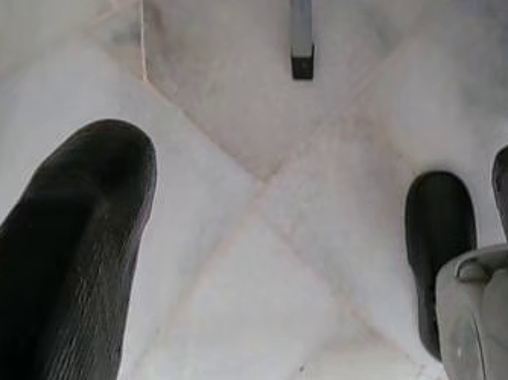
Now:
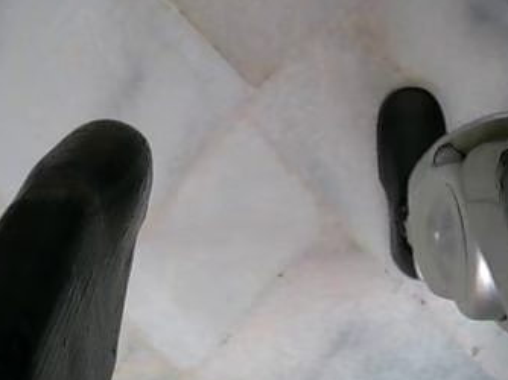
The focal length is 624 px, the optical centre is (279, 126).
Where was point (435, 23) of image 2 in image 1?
[432, 108]
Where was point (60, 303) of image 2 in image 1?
on the gripper
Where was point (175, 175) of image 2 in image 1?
[189, 275]
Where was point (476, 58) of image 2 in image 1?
[475, 139]
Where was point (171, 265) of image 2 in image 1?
[189, 367]
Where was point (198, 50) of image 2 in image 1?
[205, 150]
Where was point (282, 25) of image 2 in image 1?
[284, 120]
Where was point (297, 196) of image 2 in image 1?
[312, 288]
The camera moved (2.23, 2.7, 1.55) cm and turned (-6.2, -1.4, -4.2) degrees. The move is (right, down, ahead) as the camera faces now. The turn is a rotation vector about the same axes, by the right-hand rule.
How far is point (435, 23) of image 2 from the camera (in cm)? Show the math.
Match in image 1: (432, 108)
Lens distortion: small
Without the rotation = (432, 108) rotated by (6.2, 1.4, 4.2) degrees = (453, 52)
Parallax in y = 52 − 23 = 29 px
Pixels from centre = 52 − 126 = -74 px
Depth = (focal length × move down − pixels from centre × move ahead) / parallax = (624 × 2.7 − (-74) × 1.55) / 29 = (1684.8 − (-114.7)) / 29 = 1799.5 / 29 = 62.1 cm
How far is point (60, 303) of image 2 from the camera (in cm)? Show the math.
Match in image 1: it moves with the camera, so can't triangulate
Depth by eye ≈ 6.2 cm
